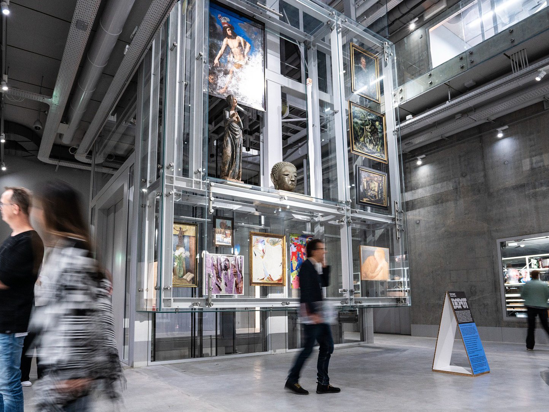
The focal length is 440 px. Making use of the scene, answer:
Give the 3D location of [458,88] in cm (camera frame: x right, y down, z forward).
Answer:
(400, -257, 976)

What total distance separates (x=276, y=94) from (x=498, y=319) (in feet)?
23.1

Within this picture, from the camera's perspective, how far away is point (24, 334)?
2.11 metres

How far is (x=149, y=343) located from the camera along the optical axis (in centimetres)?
618

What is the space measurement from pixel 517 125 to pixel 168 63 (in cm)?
816

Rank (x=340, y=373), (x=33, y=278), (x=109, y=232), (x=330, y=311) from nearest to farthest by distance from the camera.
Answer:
(x=33, y=278), (x=330, y=311), (x=340, y=373), (x=109, y=232)

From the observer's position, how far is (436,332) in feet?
36.3

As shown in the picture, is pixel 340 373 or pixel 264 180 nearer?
pixel 340 373

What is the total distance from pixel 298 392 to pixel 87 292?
315 cm

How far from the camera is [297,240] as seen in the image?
5.94 metres

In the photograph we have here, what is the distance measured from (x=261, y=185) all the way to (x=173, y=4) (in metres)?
2.95

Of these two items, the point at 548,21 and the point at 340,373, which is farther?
the point at 548,21

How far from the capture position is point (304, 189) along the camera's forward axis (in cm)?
694

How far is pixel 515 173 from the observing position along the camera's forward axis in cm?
987

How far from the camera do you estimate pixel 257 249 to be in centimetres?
554

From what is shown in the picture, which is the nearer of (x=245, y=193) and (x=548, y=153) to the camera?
(x=245, y=193)

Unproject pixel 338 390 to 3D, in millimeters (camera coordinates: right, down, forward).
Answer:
(598, 1741, 4179)

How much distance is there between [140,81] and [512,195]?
8.14 metres

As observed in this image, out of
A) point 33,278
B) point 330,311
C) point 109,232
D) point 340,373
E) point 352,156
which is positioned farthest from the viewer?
point 109,232

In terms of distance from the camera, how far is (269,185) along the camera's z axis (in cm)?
694

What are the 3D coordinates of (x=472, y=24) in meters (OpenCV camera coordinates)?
(3.76, -3.46, 8.52)

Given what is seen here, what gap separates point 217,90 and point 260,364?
3.81 m

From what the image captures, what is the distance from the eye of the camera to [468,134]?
1094cm
